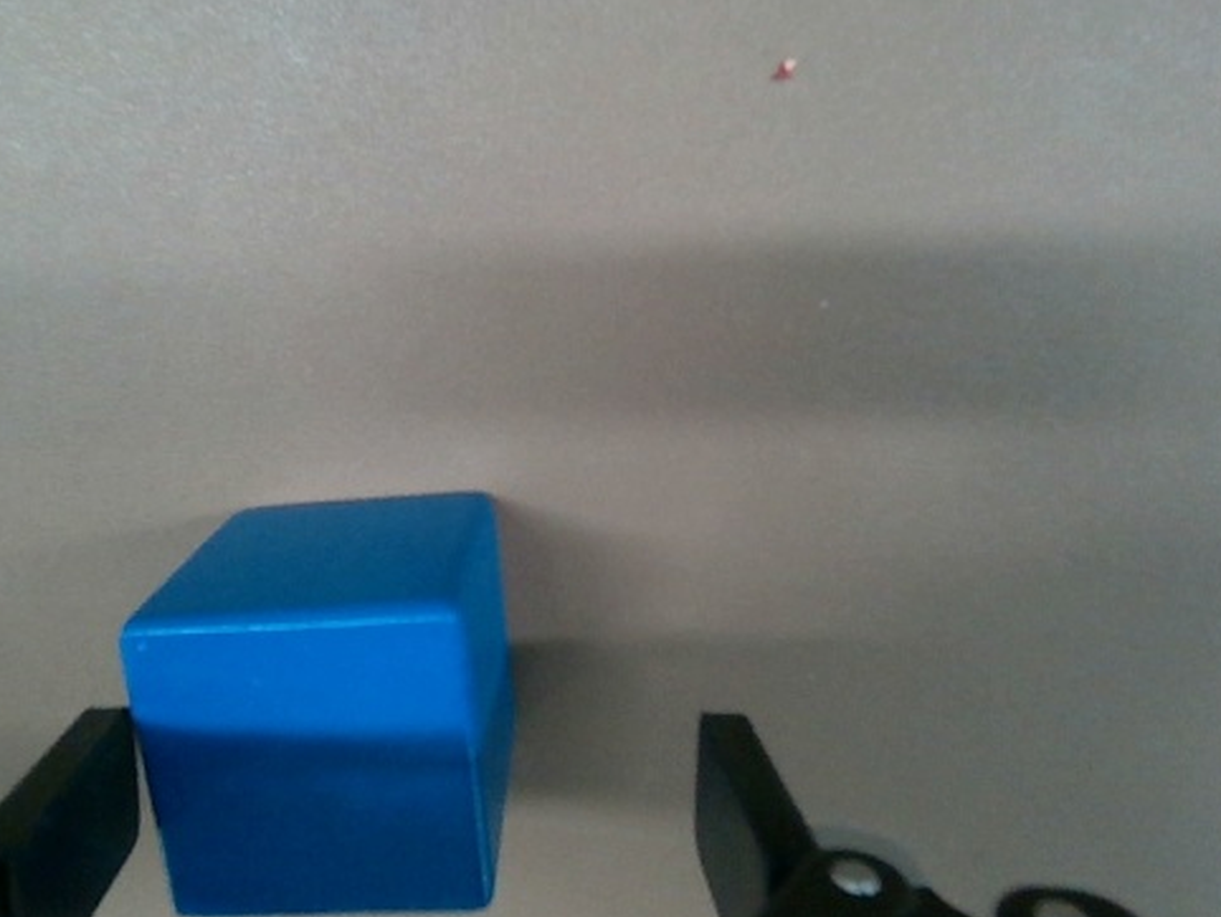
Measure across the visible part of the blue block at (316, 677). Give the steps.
Real size ~ 6.6 cm
Edges: (305, 504), (333, 911)
Apparent size = sqrt((333 - 305)**2 + (911 - 504)**2) = 408 px
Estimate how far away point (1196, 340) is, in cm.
16.4
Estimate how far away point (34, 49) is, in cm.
17.0
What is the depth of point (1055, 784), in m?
0.183
